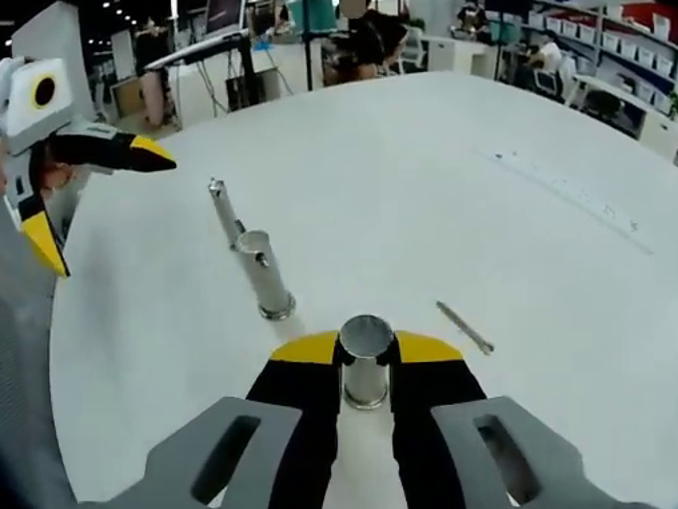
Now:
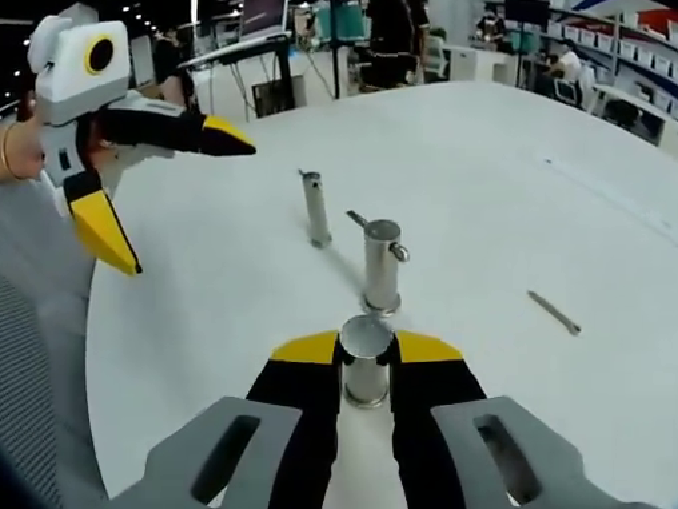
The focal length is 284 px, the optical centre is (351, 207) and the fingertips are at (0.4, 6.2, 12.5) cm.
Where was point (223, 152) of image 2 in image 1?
[150, 168]
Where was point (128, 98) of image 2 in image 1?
[73, 123]
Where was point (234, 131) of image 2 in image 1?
[157, 149]
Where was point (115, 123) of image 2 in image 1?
[63, 147]
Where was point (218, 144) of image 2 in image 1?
[145, 162]
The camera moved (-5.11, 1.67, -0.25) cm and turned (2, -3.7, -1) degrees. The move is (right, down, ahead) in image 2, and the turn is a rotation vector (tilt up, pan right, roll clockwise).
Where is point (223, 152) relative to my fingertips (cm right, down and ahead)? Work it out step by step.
Match in image 1: (150, 168)
Lens distortion: too large to triangulate
Depth by eye ~ 20.2 cm
Right of the camera ~ -10.0 cm
Down from the camera ~ -4.2 cm
Offset = (right, down, depth) - fingertips = (-10.0, -4.2, 20.2) - (0.4, 6.2, 12.5) = (-10.4, -10.4, 7.7) cm
Would closing now pinch that exact spot? no
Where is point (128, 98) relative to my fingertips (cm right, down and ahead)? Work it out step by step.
Match in image 1: (73, 123)
Lens distortion: too large to triangulate
Depth by eye ~ 16.4 cm
Right of the camera ~ -18.1 cm
Down from the camera ~ -8.9 cm
Offset = (right, down, depth) - fingertips = (-18.1, -8.9, 16.4) - (0.4, 6.2, 12.5) = (-18.5, -15.1, 3.9) cm
Would closing now pinch that exact spot? no
